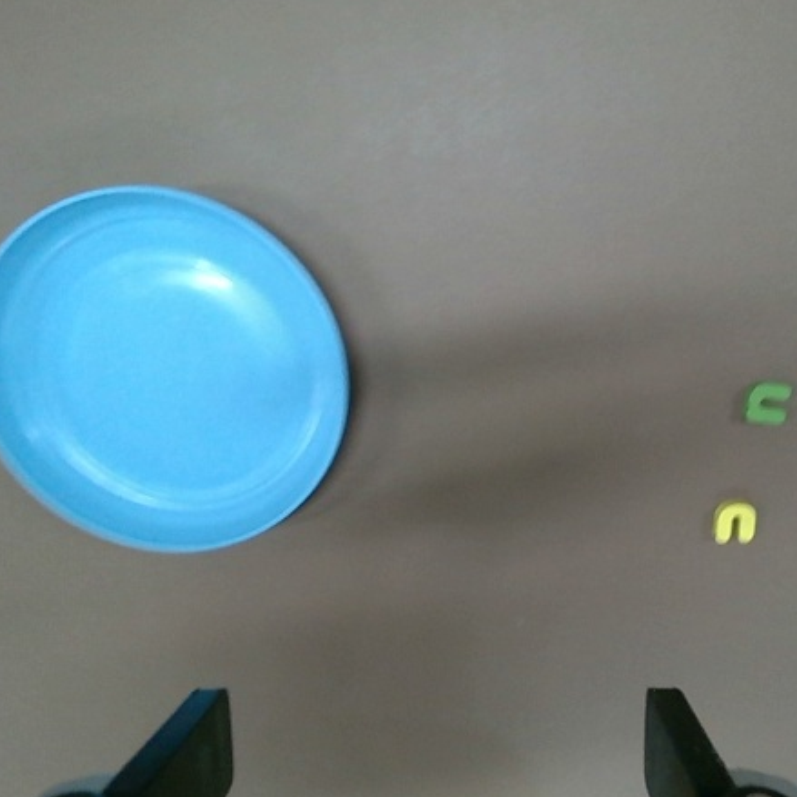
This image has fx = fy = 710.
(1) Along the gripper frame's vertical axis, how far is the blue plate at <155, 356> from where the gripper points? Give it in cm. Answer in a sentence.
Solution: The gripper's vertical error to the blue plate at <155, 356>, expressed in its own frame, is 8.7 cm up.
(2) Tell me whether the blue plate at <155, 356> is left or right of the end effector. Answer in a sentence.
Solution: To bring the tool in line with the blue plate at <155, 356>, nudge it left.
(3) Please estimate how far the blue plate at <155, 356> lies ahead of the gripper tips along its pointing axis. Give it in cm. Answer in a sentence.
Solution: The forward offset of the blue plate at <155, 356> from the gripper's fingertips along the approach axis is 22.9 cm.
